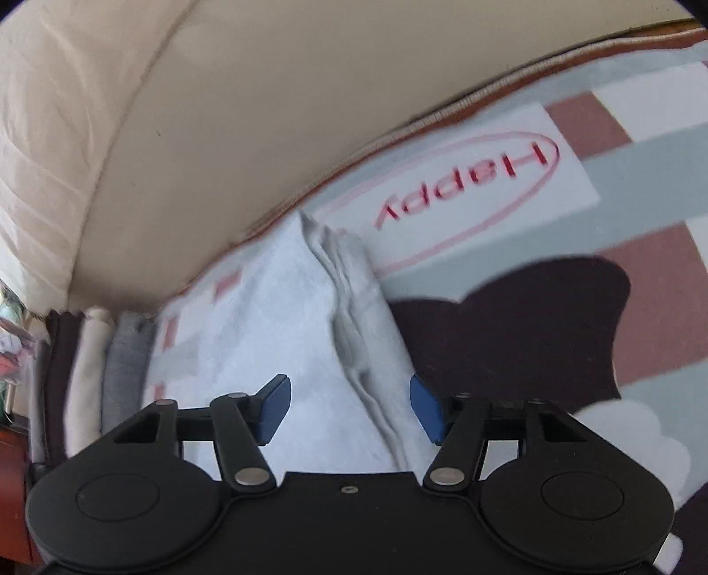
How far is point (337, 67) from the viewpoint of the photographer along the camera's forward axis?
0.242m

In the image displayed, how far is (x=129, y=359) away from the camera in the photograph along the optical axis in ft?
1.737

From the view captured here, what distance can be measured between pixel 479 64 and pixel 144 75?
1.060 ft

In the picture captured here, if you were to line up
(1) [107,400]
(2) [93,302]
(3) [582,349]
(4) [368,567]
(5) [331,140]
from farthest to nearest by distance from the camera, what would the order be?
(2) [93,302] > (1) [107,400] > (5) [331,140] > (3) [582,349] > (4) [368,567]

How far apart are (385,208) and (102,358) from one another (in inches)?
23.03

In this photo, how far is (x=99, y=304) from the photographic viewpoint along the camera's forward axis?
607 millimetres

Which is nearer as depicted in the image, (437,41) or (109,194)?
(437,41)

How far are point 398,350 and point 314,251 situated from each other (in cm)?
9.6

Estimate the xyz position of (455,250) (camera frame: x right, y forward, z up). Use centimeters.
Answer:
(6.9, 20.1, 3.4)

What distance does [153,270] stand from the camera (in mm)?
508

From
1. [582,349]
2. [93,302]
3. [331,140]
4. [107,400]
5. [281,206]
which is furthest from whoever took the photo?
[93,302]

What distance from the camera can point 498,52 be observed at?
214 millimetres

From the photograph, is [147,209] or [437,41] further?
[147,209]

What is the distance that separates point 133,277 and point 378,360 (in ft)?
1.754

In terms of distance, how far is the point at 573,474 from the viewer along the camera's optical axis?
0.158 ft

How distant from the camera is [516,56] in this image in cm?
21.2

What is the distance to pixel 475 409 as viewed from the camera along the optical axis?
8.3cm

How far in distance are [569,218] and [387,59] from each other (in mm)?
211

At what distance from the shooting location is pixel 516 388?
0.466 ft

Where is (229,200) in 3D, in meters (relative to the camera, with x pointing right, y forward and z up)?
(-0.149, 0.383, 0.131)

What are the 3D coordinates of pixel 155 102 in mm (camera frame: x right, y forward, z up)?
(-197, 247, 207)

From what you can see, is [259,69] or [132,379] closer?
[259,69]

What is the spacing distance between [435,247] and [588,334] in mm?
116
